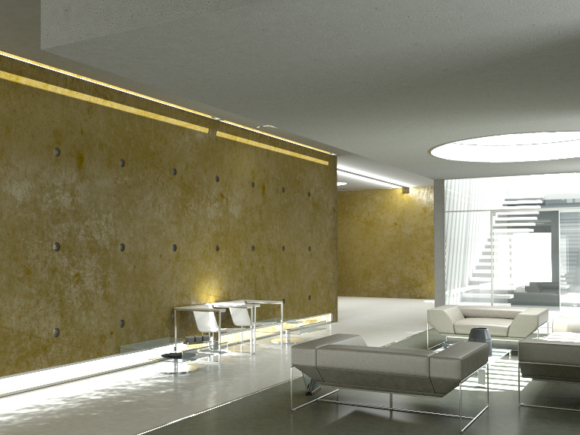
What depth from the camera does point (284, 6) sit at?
3598mm

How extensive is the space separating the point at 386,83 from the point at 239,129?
5237mm

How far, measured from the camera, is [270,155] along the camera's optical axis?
1105cm

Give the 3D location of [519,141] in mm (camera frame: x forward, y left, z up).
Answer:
(9765, -3307, 1089)

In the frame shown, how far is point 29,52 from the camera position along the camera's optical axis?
6.36 metres

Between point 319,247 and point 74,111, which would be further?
point 319,247

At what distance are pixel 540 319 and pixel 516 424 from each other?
12.6 feet

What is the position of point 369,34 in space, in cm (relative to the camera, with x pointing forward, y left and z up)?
(408, -48, 110)

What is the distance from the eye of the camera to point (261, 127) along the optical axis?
10.3 metres

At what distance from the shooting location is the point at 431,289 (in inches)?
766

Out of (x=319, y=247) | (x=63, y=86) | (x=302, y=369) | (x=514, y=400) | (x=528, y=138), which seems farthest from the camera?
(x=319, y=247)

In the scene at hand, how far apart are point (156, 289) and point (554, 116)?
16.4 feet

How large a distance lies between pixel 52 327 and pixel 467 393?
427 cm

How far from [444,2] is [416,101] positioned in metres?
2.33

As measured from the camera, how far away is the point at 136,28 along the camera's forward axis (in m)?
3.93

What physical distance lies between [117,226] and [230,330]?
6.54 ft

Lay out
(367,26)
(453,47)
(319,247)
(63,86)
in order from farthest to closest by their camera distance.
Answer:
(319,247)
(63,86)
(453,47)
(367,26)

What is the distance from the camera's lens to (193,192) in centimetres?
914

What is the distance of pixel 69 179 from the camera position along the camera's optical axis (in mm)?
7153

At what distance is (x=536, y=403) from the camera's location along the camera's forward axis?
6.12 metres

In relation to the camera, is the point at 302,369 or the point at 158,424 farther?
the point at 302,369

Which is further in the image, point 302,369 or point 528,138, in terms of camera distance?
point 528,138

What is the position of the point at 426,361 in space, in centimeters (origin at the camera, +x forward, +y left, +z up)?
(522, -107, -113)
